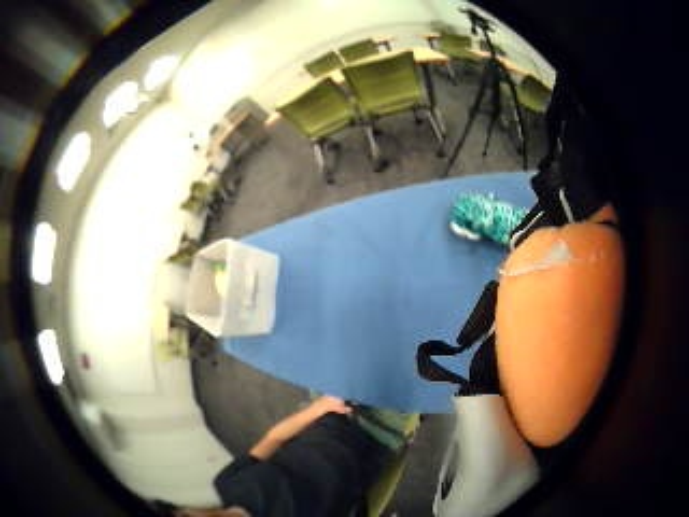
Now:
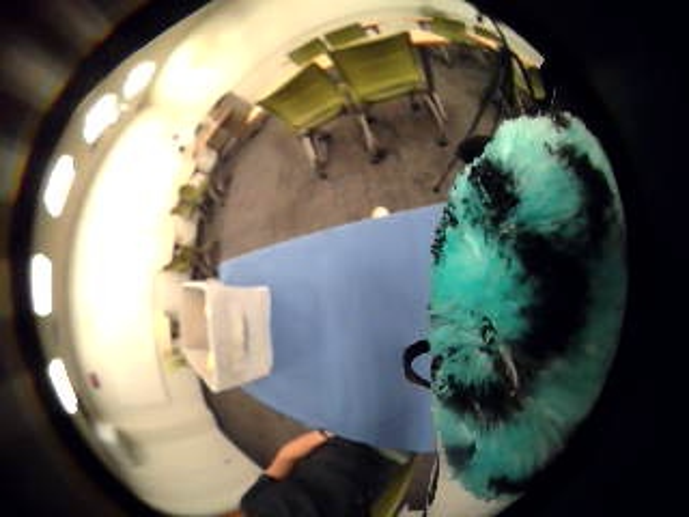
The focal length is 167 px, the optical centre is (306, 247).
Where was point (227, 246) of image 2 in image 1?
hidden
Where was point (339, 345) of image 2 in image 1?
[341, 287]
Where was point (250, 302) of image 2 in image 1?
[262, 263]
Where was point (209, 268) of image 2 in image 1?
hidden
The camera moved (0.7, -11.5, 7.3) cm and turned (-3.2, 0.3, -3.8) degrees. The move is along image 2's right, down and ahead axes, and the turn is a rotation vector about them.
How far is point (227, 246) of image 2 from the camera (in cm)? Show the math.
In image 1: hidden, so can't triangulate
Estimated depth ≈ 195.0 cm
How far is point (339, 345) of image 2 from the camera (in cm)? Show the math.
In image 1: (341, 287)
Lens distortion: too large to triangulate
Estimated depth ≈ 28.8 cm
